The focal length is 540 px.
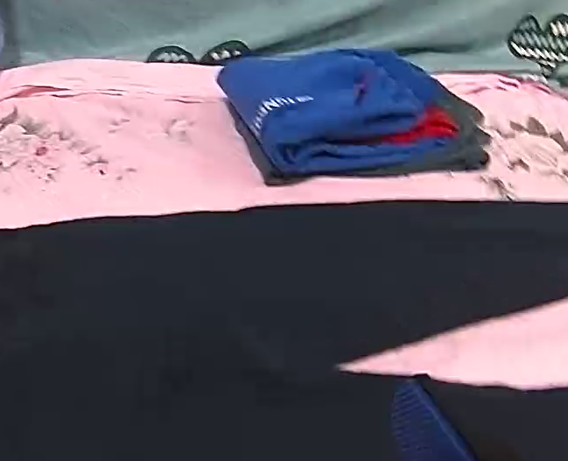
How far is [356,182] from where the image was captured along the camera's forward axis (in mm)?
509

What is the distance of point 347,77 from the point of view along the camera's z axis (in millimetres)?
552

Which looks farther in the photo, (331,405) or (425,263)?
(425,263)

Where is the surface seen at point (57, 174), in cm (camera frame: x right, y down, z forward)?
(-22.4, -5.7, 50.0)

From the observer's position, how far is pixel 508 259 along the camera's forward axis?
0.41 meters

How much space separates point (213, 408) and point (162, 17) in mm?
612

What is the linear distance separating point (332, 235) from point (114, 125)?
319mm

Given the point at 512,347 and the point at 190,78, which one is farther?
the point at 190,78

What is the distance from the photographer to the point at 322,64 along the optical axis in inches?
22.06

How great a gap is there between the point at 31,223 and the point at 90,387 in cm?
21.9

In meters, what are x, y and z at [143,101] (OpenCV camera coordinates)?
(-0.171, -0.160, 0.637)

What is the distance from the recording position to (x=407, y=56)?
764 mm

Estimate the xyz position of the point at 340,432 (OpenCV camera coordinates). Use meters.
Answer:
(0.032, 0.101, 0.260)

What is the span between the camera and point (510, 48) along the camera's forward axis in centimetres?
79.7

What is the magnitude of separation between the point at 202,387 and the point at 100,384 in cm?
5.5

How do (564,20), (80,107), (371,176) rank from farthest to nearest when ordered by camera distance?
1. (564,20)
2. (80,107)
3. (371,176)

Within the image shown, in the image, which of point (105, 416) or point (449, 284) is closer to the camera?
point (105, 416)

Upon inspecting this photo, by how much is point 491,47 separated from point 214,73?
1.488 ft

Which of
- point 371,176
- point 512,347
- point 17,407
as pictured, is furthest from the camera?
point 371,176

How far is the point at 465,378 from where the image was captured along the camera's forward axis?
0.31m

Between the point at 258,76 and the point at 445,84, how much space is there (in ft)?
1.04

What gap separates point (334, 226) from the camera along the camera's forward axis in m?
0.43

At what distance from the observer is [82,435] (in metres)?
0.24
